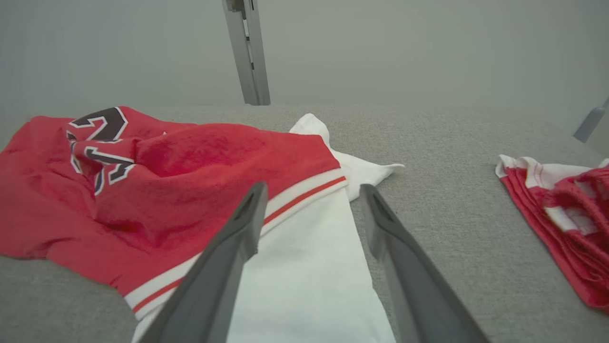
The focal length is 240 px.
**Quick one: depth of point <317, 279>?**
roughly 14.6 centimetres

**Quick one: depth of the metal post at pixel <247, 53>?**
roughly 58.4 centimetres

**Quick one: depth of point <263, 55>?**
roughly 58.5 centimetres

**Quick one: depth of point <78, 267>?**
roughly 14.8 centimetres

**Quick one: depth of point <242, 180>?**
roughly 16.5 centimetres

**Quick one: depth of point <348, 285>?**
roughly 14.3 centimetres

